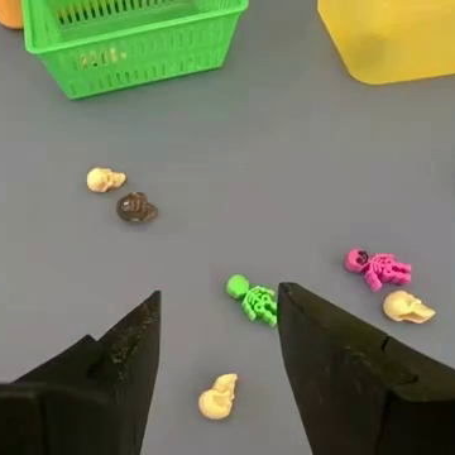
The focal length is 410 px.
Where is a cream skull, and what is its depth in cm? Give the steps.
Position in the image: (405, 309)
Opposite edges: (383, 304), (431, 309)
Apparent size = sqrt((431 - 383)**2 + (309 - 304)**2) = 48 px
Actual size ~ 2.4 cm
Depth = focal length * actual size / apparent size = 410 * 2.4 / 48 = 20.5 cm
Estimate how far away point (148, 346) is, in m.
0.083
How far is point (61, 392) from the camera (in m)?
0.040
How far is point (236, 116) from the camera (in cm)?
29.8
